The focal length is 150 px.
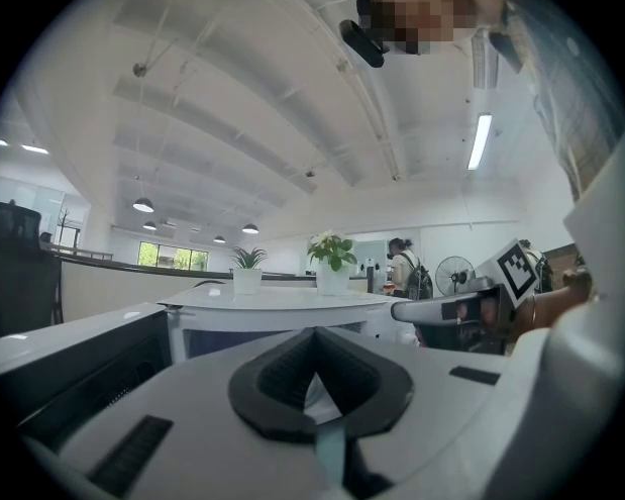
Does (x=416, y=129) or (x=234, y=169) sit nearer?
(x=416, y=129)

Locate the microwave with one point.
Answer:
[112,371]

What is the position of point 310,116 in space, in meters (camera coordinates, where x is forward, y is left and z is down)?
(2.078, 0.028, -2.256)

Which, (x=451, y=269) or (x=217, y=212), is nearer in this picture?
(x=451, y=269)

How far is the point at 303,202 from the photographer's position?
4.725m

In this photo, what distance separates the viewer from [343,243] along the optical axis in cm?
32.2

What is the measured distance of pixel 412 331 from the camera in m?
0.251

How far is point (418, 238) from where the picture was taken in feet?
10.130

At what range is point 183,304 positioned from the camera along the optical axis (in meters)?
0.138

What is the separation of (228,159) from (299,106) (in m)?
2.148

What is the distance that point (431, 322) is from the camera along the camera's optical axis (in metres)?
0.136

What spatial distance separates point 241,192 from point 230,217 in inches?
58.81

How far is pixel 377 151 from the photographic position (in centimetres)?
263.6

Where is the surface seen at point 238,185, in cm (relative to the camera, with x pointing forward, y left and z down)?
(388.5, 209.9, -184.6)

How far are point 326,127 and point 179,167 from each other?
12.038ft

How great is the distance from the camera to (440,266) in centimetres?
239.2

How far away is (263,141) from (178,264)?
487.3cm

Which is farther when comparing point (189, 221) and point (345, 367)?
point (189, 221)
